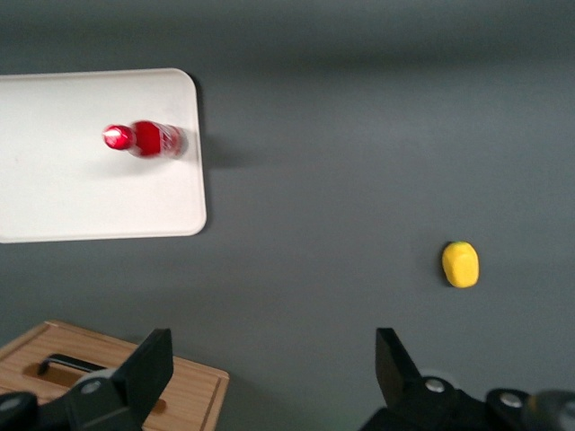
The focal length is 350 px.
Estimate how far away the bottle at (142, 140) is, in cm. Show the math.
True size ≈ 4.5 cm
Endpoints: (142, 120), (142, 156)
Size in the image = 156 - 120 = 36 px
Depth = focal length × true size / size in the image = 350 × 4.5 / 36 = 43.8 cm
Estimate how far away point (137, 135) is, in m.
0.413
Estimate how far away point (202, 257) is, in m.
0.595
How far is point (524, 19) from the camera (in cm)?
53.6
